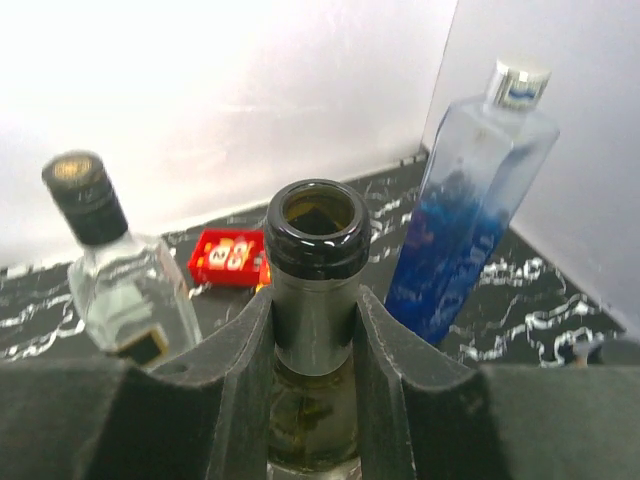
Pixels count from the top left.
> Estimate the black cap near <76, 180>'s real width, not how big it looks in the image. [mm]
about 28 millimeters
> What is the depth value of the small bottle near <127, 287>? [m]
about 0.240 meters
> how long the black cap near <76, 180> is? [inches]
about 2.0 inches
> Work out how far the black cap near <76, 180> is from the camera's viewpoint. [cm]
about 19.5 centimeters
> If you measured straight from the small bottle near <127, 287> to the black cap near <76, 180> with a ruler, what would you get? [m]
about 0.074 meters
